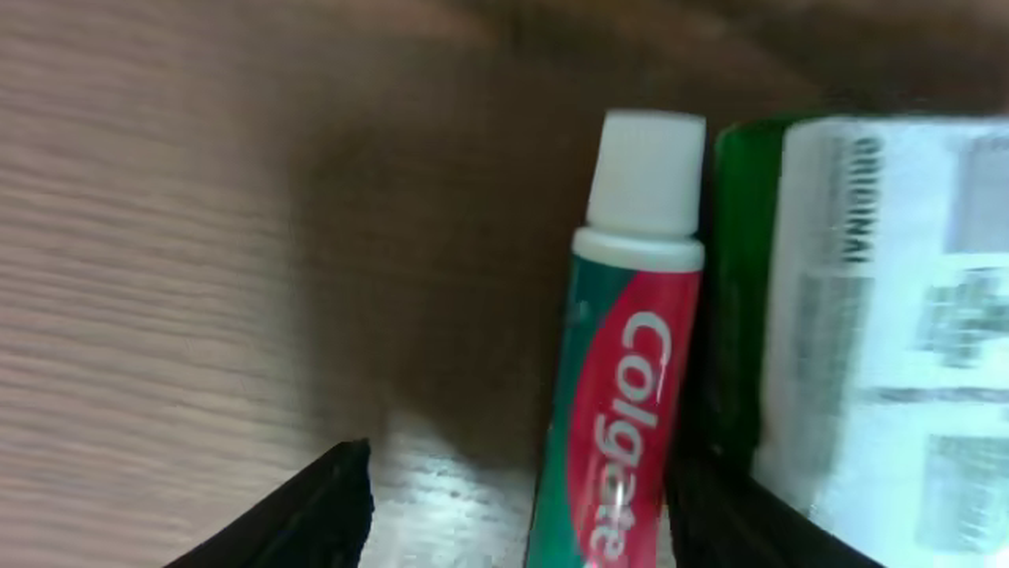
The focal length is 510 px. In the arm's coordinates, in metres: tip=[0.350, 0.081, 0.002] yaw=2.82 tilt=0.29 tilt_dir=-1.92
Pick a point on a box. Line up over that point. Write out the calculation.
Box: pixel (885, 316)
Where the gripper would land: (503, 435)
Gap right in the picture ≈ 0.056 m
Gap up in the picture ≈ 0.032 m
Picture right, in the arm's axes = (cos(yaw), sin(yaw)) = (cos(2.82), sin(2.82)) = (-0.949, 0.316)
Picture up, in the arm's axes = (-sin(yaw), cos(yaw)) = (-0.316, -0.949)
Move = gap right * picture right + gap up * picture up = 0.056 * (-0.949, 0.316) + 0.032 * (-0.316, -0.949) = (-0.063, -0.013) m
New position = tip + move = (0.350, 0.081) + (-0.063, -0.013) = (0.287, 0.068) m
Distance to move = sqrt((-0.063)^2 + (-0.013)^2) = 0.064 m
Lined up before moving (within 0.02 m)? 0.064 >= 0.02, so no
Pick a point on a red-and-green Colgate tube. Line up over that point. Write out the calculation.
Red-and-green Colgate tube: pixel (625, 395)
Where the gripper would land: (503, 435)
Gap right in the picture ≈ 0.019 m
Gap up in the picture ≈ 0.018 m
Picture right, in the arm's axes = (cos(yaw), sin(yaw)) = (cos(2.82), sin(2.82)) = (-0.949, 0.316)
Picture up, in the arm's axes = (-sin(yaw), cos(yaw)) = (-0.316, -0.949)
Move = gap right * picture right + gap up * picture up = 0.019 * (-0.949, 0.316) + 0.018 * (-0.316, -0.949) = (-0.024, -0.011) m
New position = tip + move = (0.350, 0.081) + (-0.024, -0.011) = (0.326, 0.070) m
Distance to move = sqrt((-0.024)^2 + (-0.011)^2) = 0.026 m
Lined up before moving (within 0.02 m)? 0.026 >= 0.02, so no
